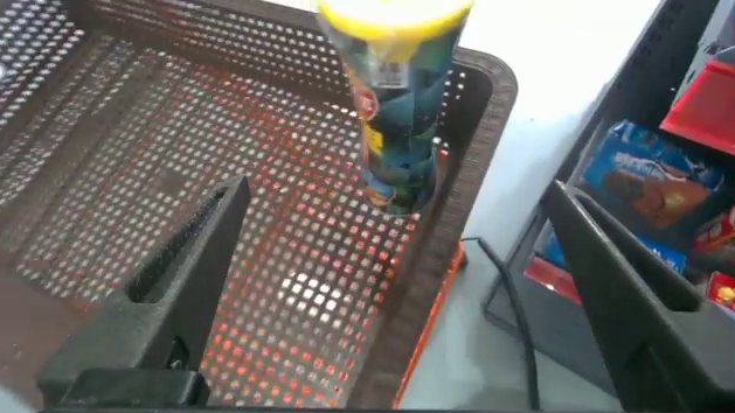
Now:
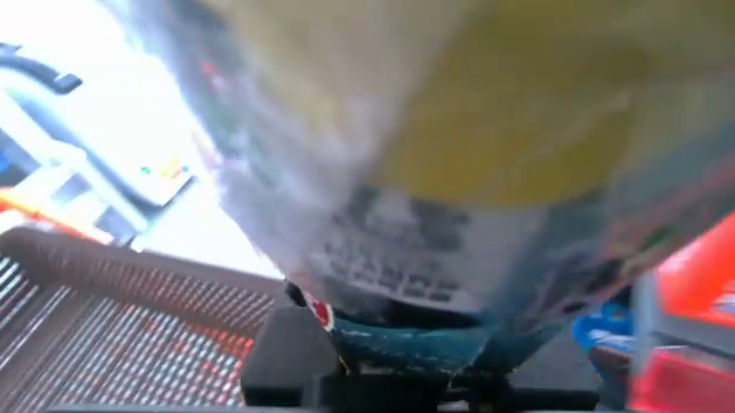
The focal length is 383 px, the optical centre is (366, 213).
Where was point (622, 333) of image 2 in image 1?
[648, 157]
